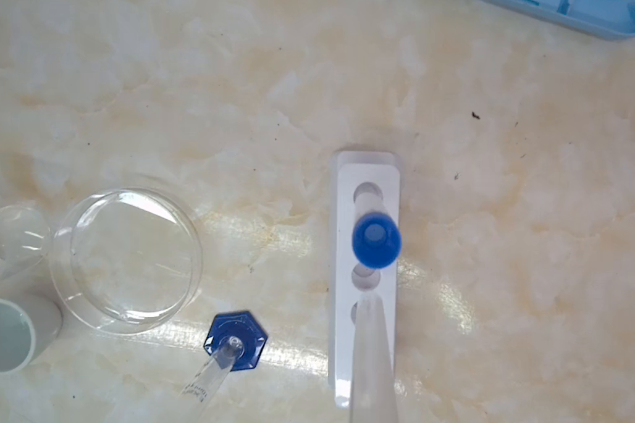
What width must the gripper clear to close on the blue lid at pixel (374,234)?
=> 1.5 cm
